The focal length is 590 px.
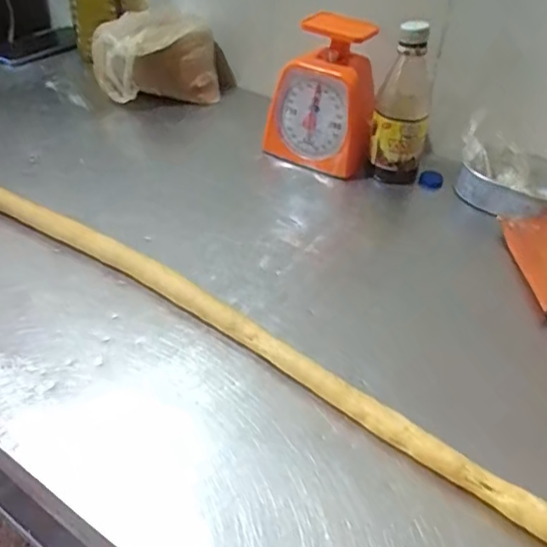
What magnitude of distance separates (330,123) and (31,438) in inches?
18.68

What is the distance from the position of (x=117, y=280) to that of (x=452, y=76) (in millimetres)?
468

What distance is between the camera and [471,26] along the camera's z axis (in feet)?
2.238

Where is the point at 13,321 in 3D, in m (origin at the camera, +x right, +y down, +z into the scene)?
(-0.224, 0.041, 0.504)

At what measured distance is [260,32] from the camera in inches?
33.78

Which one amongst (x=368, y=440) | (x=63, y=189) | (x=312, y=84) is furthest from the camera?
(x=63, y=189)

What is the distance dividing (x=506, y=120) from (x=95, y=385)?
1.732ft

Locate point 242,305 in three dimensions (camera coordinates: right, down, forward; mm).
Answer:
(-28, 29, 537)

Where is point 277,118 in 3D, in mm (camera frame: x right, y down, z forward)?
(5, -194, 732)

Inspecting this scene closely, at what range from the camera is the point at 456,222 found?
0.662 metres

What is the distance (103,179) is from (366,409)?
1.669ft

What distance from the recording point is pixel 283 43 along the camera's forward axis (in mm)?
900

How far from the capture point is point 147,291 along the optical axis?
0.536 m

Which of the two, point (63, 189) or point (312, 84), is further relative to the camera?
point (63, 189)

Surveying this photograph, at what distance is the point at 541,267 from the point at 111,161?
533mm

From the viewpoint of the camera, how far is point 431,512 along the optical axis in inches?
15.19

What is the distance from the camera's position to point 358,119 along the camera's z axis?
2.233 feet

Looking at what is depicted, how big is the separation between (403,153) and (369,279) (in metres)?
0.175

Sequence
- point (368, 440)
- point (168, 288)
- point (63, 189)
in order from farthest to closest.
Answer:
point (63, 189), point (168, 288), point (368, 440)

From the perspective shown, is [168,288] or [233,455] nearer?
[233,455]

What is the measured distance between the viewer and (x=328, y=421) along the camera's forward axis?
437 millimetres

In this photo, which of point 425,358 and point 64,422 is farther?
point 425,358

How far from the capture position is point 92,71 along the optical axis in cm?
86.0
